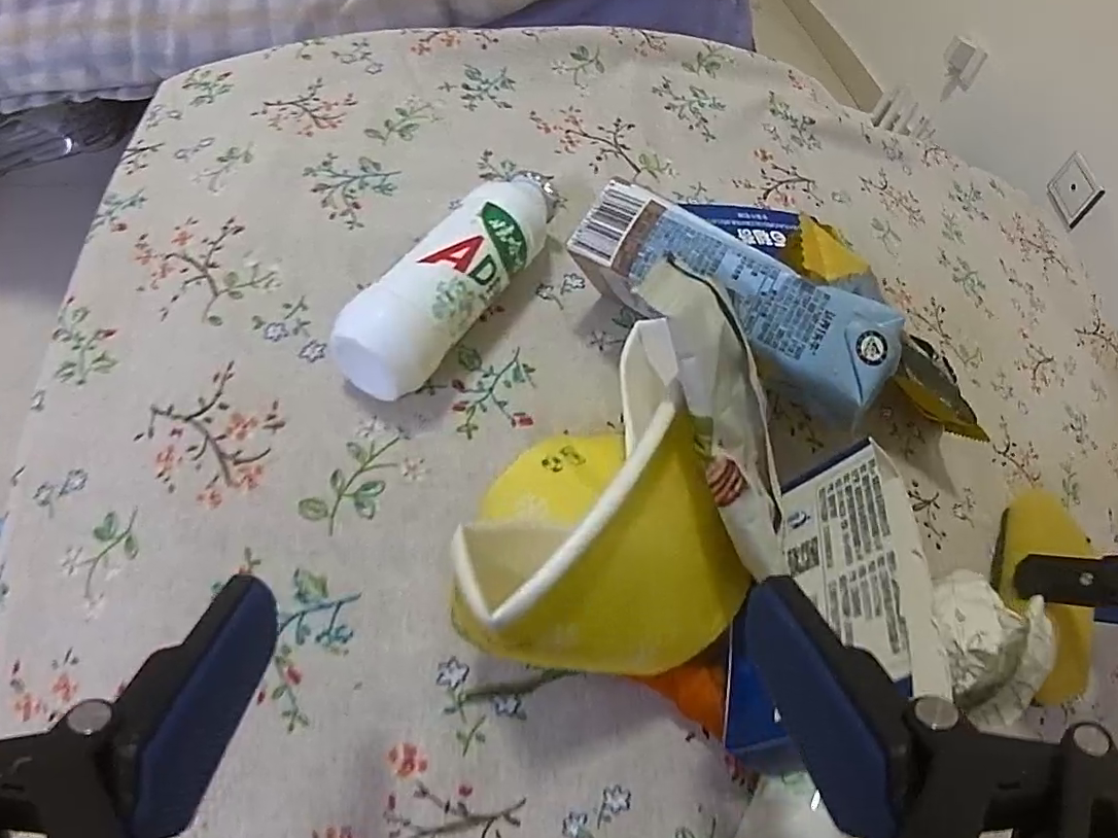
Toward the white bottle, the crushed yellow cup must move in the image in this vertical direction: up.
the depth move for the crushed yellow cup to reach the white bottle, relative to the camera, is farther
